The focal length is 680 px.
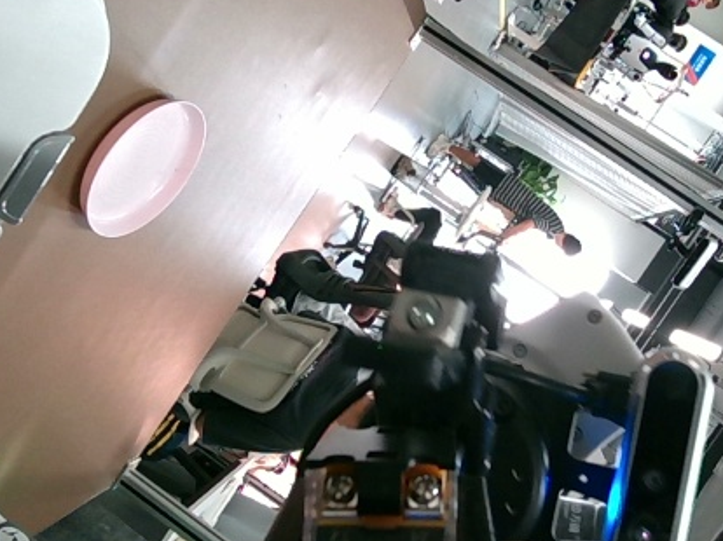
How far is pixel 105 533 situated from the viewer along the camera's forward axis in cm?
144.0

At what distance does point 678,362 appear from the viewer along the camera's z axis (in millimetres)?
278

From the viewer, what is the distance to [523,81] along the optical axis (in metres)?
1.514

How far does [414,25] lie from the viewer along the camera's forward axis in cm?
141.6

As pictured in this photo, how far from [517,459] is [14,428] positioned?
883 mm

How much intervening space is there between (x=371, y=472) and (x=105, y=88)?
2.077 ft

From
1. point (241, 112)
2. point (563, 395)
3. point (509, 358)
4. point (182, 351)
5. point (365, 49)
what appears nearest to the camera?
point (563, 395)

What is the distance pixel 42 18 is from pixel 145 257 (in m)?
0.663

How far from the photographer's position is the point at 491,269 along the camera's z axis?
10.62 inches

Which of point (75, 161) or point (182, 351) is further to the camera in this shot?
point (182, 351)

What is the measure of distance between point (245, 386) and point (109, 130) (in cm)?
176.4

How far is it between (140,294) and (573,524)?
875 mm

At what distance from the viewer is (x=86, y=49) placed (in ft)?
1.292

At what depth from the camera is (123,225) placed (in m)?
0.850

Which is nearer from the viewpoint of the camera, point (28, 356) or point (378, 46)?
point (28, 356)

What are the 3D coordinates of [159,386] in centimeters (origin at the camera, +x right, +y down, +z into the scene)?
(-40.0, 23.2, 140.4)

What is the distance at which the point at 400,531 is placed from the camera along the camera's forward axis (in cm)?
14.6

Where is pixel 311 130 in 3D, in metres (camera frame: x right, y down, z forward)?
(-0.090, -0.261, 1.265)

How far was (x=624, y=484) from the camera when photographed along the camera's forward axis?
281mm

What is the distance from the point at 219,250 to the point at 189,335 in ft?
0.770

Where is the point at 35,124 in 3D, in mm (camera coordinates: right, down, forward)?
(-182, -82, 398)

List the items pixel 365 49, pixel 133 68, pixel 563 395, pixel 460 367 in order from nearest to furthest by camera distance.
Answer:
pixel 460 367
pixel 563 395
pixel 133 68
pixel 365 49

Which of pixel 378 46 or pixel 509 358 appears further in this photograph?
pixel 378 46
